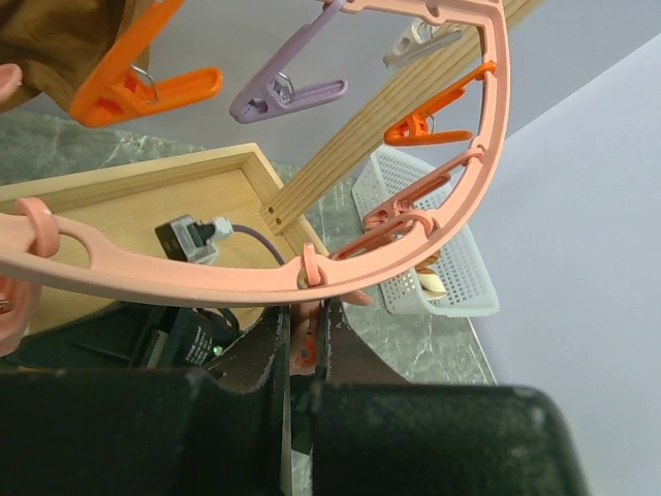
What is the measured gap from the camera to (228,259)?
1.838 ft

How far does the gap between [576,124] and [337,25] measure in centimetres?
57.7

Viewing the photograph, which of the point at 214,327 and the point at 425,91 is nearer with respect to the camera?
the point at 214,327

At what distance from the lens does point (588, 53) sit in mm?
709

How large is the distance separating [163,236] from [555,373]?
812 millimetres

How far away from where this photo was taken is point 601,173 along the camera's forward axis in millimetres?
779

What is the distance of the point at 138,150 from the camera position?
0.553 m

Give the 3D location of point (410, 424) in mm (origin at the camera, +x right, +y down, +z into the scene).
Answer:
(6, 13, 31)

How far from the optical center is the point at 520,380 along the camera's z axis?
88.0cm

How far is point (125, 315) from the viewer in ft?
1.043

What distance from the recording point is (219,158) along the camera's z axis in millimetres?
574

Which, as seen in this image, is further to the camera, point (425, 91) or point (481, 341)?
point (481, 341)

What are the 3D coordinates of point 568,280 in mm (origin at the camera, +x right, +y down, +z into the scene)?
(488, 61, 817)

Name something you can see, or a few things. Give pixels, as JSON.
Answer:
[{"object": "hanger", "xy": [155, 279]}, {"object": "pink clip", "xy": [304, 349]}]

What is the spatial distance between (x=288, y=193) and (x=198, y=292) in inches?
19.66

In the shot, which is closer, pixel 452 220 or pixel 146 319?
pixel 452 220

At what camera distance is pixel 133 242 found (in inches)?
19.02

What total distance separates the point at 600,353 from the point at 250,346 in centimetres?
88.8
